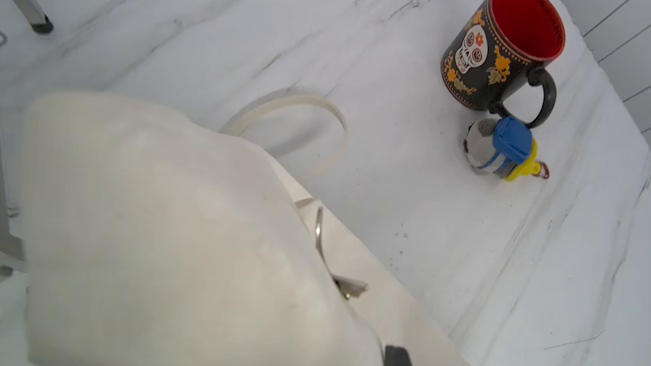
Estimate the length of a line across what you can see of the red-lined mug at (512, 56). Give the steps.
Physical span ≈ 11.9 cm
Opposite edges: (467, 22), (556, 89)
Span in pixels = √((556 − 467)² + (89 − 22)²) = 111 px
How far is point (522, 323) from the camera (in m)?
0.401
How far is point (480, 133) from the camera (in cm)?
41.3
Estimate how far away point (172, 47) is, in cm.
36.4
